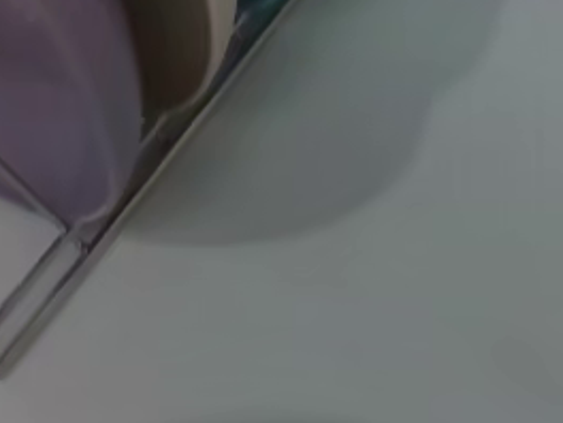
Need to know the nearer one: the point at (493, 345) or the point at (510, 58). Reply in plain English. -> The point at (493, 345) is in front.
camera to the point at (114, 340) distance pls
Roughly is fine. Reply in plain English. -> The point at (114, 340) sits about 34 cm away.
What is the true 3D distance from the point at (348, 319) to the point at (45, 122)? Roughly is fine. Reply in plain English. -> I get 8 cm.
